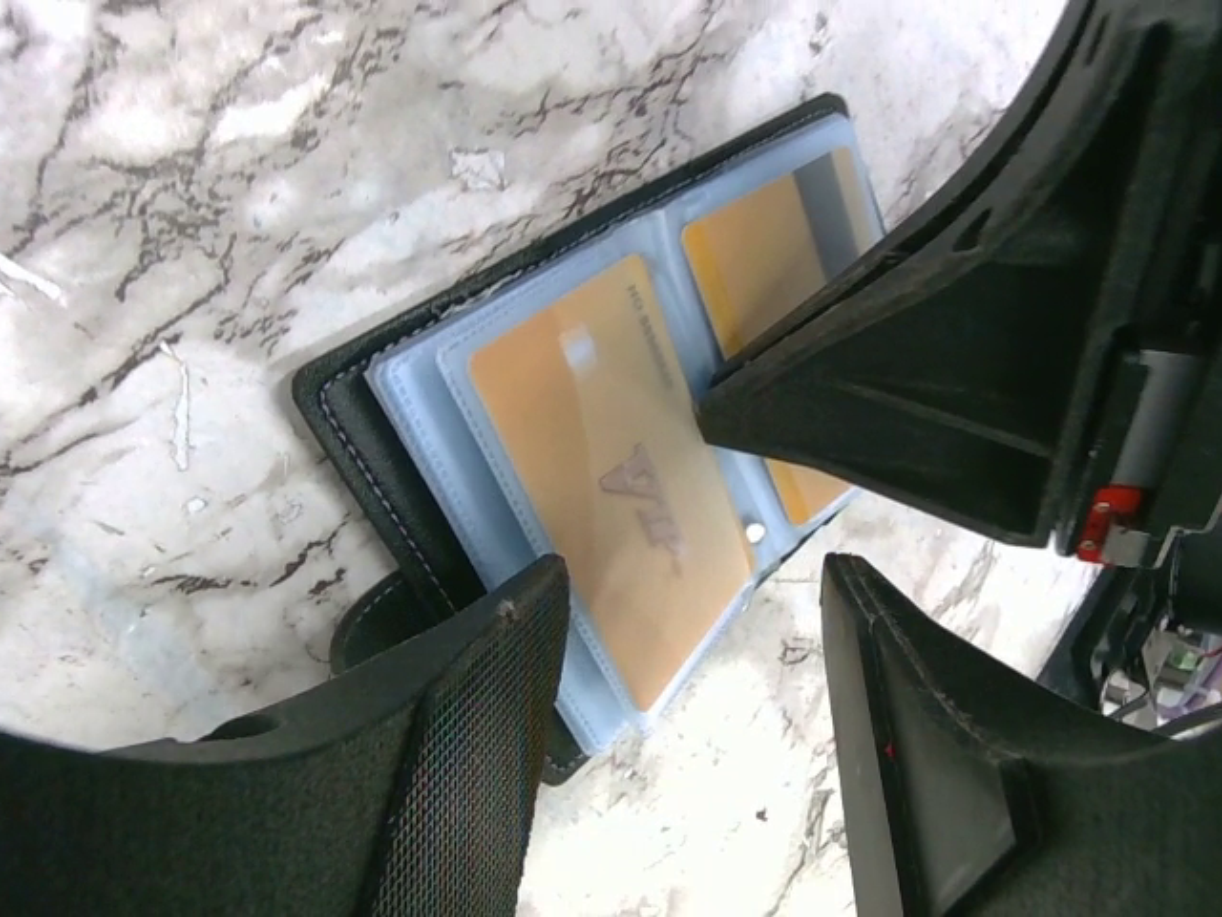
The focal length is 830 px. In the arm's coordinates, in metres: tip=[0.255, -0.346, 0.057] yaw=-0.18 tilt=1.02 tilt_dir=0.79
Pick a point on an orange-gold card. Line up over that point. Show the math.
Orange-gold card: pixel (577, 373)
Going straight down, the gripper lands at: (589, 545)
Error right in the picture: about -0.003 m
Error up in the picture: about 0.036 m
Picture right, in the arm's axes = (cos(yaw), sin(yaw)) = (cos(-0.18), sin(-0.18)) = (0.984, -0.179)
Picture up, in the arm's axes = (-sin(yaw), cos(yaw)) = (0.179, 0.984)
Move = error right * picture right + error up * picture up = -0.003 * (0.984, -0.179) + 0.036 * (0.179, 0.984) = (0.003, 0.036) m
Target = tip + move = (0.255, -0.346) + (0.003, 0.036) = (0.258, -0.310) m
Length of the move = sqrt(0.003^2 + 0.036^2) = 0.036 m
Lined up already (within 0.02 m)? 0.036 >= 0.02, so no
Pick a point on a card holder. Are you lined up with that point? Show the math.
Card holder: pixel (443, 453)
Going straight down, the gripper lands at: (589, 545)
Error right in the picture: about -0.031 m
Error up in the picture: about 0.021 m
Picture right, in the arm's axes = (cos(yaw), sin(yaw)) = (cos(-0.18), sin(-0.18)) = (0.984, -0.179)
Picture up, in the arm's axes = (-sin(yaw), cos(yaw)) = (0.179, 0.984)
Move = error right * picture right + error up * picture up = -0.031 * (0.984, -0.179) + 0.021 * (0.179, 0.984) = (-0.027, 0.026) m
Target = tip + move = (0.255, -0.346) + (-0.027, 0.026) = (0.228, -0.320) m
Length of the move = sqrt((-0.027)^2 + 0.026^2) = 0.037 m
Lined up (within 0.02 m)? 0.037 >= 0.02, so no
